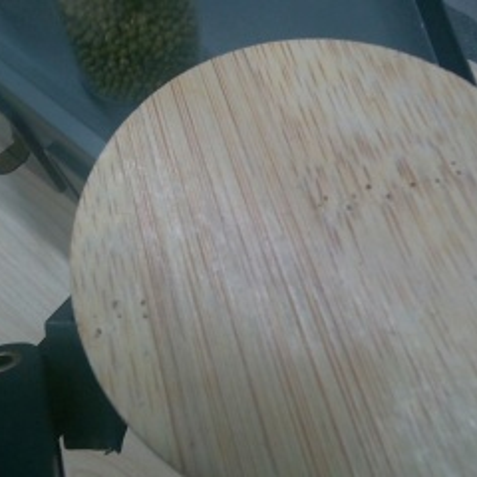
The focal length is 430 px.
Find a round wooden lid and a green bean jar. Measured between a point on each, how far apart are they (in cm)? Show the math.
Round wooden lid: pixel (332, 263), depth ≈ 6.3 cm
Green bean jar: pixel (134, 36), depth ≈ 17.7 cm
Offset in the image plane ≈ 10.8 cm
Depth offset = 17.7 − 6.3 = 11.4 cm
Straight-line distance = √(offset in the image plane² + depth offset²) = √(10.8² + 11.4²) = 15.7 cm
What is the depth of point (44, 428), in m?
0.058
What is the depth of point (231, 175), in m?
0.068
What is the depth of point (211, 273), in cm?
6.3
